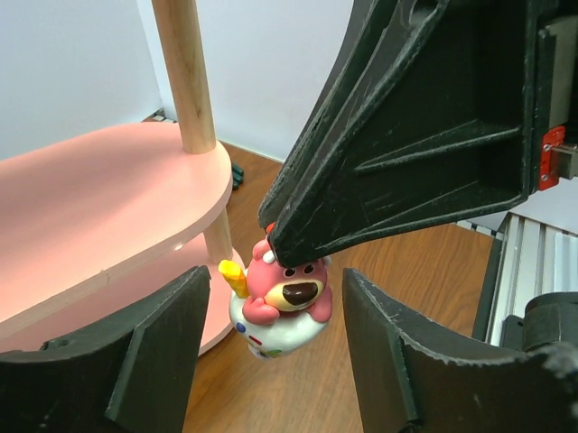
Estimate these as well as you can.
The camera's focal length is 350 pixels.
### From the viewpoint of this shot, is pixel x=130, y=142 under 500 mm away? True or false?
True

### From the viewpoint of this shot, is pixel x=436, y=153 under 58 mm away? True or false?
False

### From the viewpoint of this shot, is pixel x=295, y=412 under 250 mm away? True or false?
False

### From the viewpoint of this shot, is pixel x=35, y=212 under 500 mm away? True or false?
True

